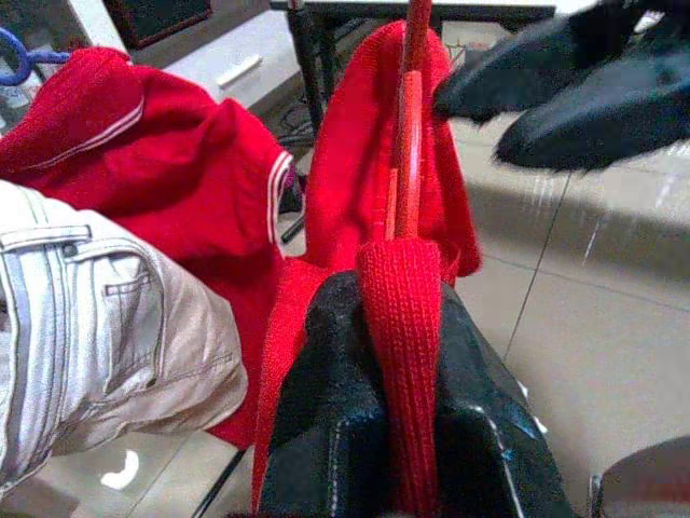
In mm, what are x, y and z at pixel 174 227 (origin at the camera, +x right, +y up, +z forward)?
(-172, 32, 429)

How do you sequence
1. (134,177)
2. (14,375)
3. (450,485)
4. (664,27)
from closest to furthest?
(450,485), (664,27), (14,375), (134,177)

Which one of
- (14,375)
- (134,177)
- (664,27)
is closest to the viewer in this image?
(664,27)

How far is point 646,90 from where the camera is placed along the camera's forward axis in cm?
12.5

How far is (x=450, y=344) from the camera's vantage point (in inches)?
2.60

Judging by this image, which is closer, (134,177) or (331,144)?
(331,144)

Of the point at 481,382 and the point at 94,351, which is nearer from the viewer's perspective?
the point at 481,382

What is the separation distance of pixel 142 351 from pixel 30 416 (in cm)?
8.2

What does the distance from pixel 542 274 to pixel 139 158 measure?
105.5 centimetres

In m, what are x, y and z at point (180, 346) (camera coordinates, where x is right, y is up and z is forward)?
(-0.147, -0.076, 0.382)

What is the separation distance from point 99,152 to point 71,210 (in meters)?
0.108

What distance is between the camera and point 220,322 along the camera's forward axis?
0.436 metres

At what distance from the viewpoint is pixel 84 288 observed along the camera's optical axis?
0.937 ft

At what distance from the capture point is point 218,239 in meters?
0.436

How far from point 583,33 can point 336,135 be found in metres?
0.099

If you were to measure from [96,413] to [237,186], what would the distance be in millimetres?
219

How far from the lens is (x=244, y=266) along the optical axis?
48.8 centimetres

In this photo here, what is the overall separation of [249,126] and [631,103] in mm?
318

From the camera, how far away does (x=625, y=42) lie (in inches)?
6.04

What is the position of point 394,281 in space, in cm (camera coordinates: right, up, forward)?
(0.6, -0.3, 6.2)

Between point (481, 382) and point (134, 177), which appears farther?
point (134, 177)

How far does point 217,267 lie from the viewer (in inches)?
18.72

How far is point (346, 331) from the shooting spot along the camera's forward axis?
69 mm
